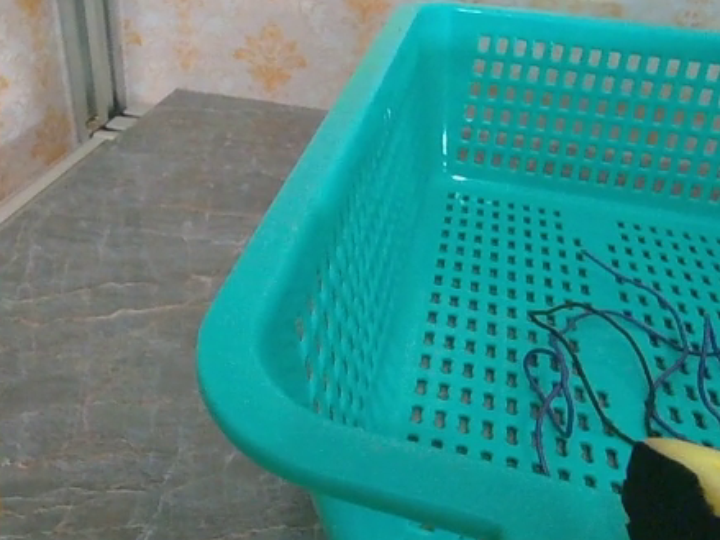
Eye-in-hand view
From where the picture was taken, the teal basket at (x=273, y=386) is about 11.8 cm away.
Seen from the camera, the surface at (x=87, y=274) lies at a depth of 30.4 cm.
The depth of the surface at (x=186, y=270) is 31.7 cm.
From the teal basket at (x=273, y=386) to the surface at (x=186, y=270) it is 21.2 cm.
